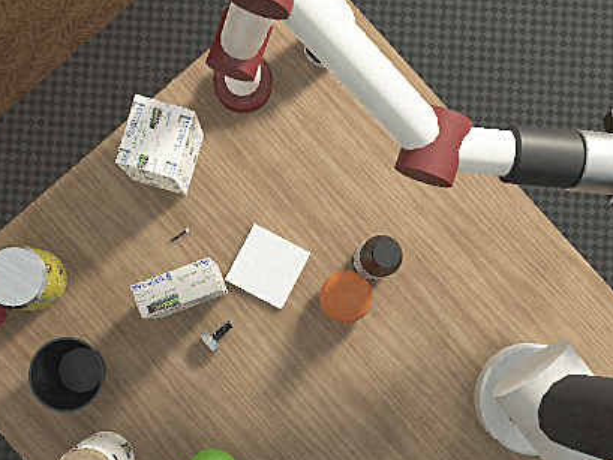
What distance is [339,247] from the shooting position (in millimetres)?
1153

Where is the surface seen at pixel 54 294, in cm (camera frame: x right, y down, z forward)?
(-29.9, 7.6, 108.8)

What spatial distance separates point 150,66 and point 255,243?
770mm

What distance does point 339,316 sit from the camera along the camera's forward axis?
3.603ft

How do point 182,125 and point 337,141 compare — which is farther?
point 337,141

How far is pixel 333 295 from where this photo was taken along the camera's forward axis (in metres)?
1.09

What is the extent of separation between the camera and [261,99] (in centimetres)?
113.2

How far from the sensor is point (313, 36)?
758mm

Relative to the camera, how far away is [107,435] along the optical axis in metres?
1.09

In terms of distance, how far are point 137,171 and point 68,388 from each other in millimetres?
290

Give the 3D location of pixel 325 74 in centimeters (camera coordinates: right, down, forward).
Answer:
(2.4, -19.5, 117.2)

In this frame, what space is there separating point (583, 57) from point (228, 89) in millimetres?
956

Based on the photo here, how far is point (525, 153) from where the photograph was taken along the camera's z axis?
0.84m

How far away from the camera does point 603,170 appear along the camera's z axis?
2.829 ft

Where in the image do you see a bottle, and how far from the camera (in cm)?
[378, 258], 100.1 cm
